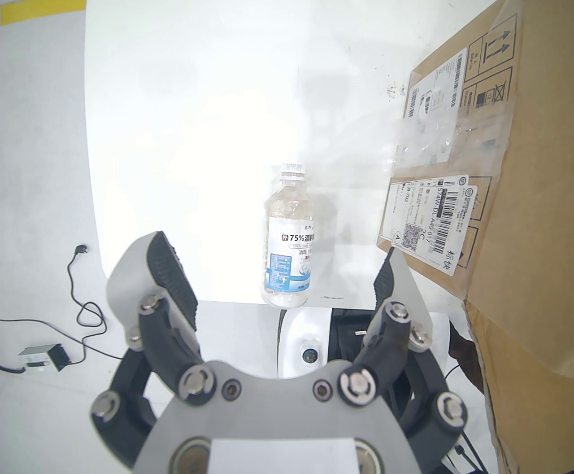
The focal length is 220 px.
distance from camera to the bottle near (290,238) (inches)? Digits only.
9.7
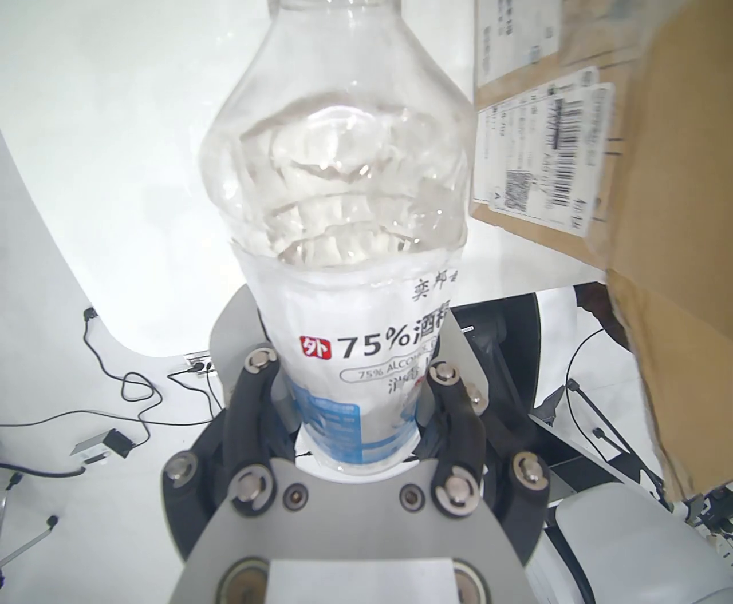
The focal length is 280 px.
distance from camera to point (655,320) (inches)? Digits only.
5.1
